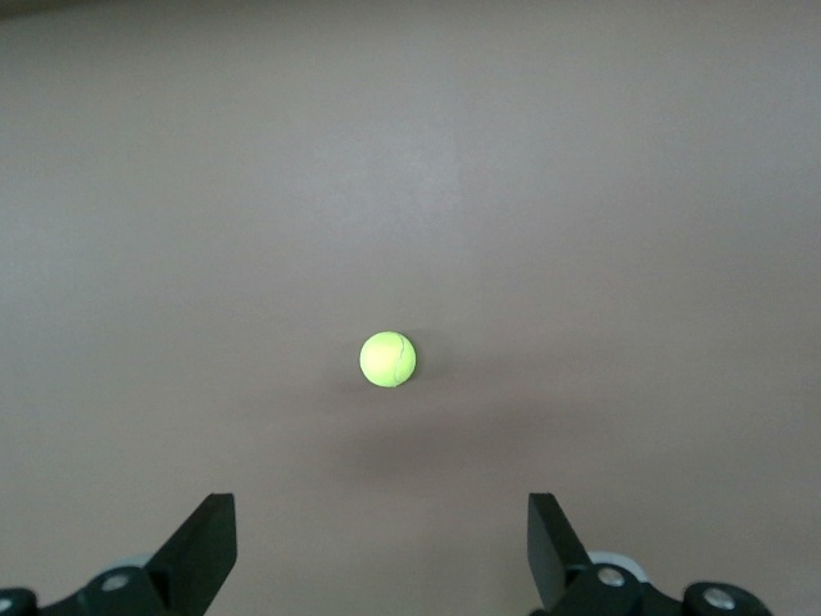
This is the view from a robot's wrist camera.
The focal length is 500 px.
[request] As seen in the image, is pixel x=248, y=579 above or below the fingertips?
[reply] Below
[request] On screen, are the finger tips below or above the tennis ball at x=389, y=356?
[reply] Below
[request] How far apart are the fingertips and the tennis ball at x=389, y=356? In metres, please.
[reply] Roughly 0.408 metres
